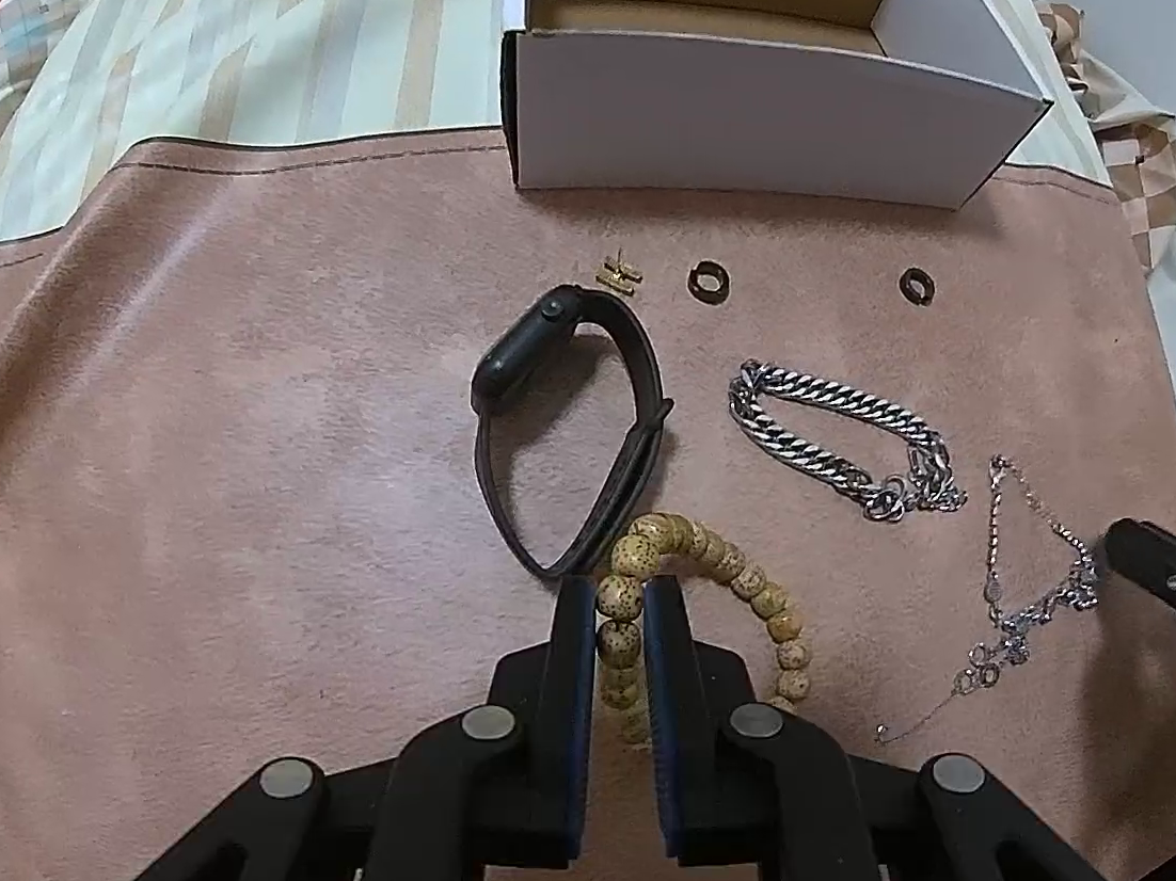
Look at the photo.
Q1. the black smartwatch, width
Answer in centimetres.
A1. My estimate is 5.4 centimeters.

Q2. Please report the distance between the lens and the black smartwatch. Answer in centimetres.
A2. About 16.3 centimeters from the camera.

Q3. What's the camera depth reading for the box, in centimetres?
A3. Around 16.0 centimeters.

